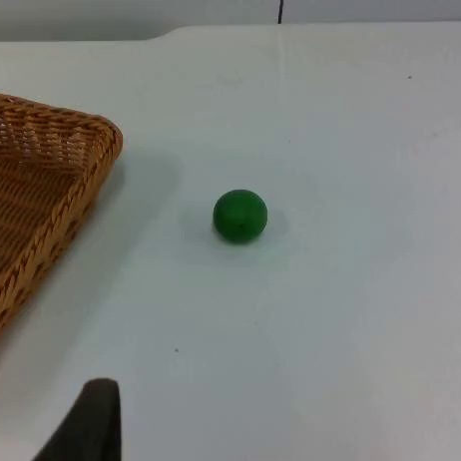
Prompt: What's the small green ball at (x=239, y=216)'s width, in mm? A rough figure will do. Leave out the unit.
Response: 43

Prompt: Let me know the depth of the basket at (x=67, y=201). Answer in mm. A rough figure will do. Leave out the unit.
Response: 460

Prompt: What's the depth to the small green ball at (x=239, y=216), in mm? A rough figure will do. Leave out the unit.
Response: 477

